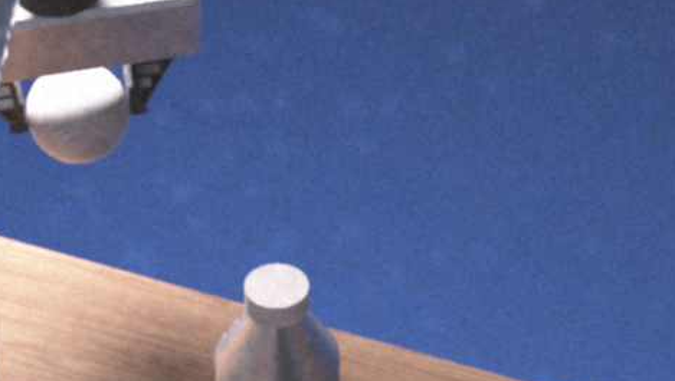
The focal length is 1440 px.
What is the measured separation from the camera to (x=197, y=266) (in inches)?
75.19

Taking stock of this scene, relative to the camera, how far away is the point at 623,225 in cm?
199.0

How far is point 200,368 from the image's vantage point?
33.06 inches

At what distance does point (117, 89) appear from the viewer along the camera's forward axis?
799 millimetres

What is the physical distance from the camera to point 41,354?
847 mm

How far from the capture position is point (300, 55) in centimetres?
229.8

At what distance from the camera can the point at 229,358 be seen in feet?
2.258
